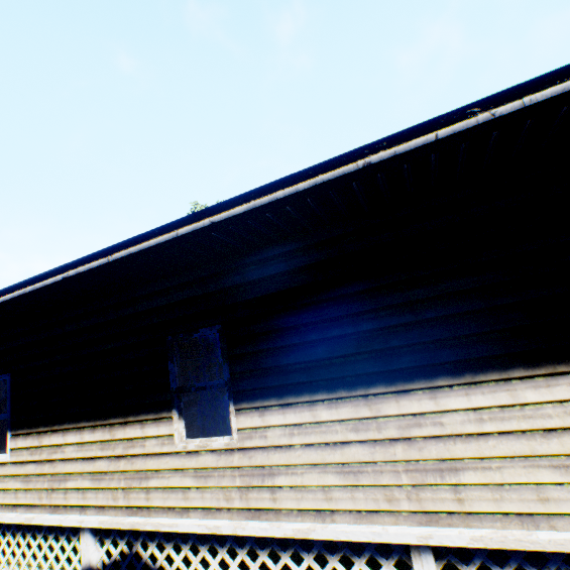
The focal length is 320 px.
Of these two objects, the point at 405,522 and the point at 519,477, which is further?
the point at 405,522

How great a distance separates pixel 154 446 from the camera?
4.66 meters

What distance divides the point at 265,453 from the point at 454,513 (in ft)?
6.91

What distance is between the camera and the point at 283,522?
3725mm

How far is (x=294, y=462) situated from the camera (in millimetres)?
3785

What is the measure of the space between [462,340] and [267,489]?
113 inches

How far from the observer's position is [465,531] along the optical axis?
9.69 feet

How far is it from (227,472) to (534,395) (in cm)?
359

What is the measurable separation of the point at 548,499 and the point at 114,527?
17.8 feet

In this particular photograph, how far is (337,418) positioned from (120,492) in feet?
12.0

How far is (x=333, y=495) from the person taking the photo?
3543mm

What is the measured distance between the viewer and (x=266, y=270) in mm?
4324

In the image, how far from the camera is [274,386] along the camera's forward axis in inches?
159

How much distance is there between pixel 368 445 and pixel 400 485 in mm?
480

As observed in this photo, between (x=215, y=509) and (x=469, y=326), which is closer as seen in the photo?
(x=469, y=326)

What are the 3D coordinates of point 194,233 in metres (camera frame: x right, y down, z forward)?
(-0.94, -0.53, 3.41)

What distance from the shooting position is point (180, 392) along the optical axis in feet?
15.3

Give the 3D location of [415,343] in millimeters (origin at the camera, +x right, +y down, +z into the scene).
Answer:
(1408, 633, 3437)

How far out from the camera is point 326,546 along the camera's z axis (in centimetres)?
359

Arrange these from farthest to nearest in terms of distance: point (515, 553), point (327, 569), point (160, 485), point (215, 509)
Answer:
point (160, 485) → point (215, 509) → point (327, 569) → point (515, 553)

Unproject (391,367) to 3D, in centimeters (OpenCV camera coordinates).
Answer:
(118, 91, 350)

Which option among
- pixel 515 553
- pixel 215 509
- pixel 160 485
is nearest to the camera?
pixel 515 553

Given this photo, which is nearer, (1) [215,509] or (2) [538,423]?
(2) [538,423]
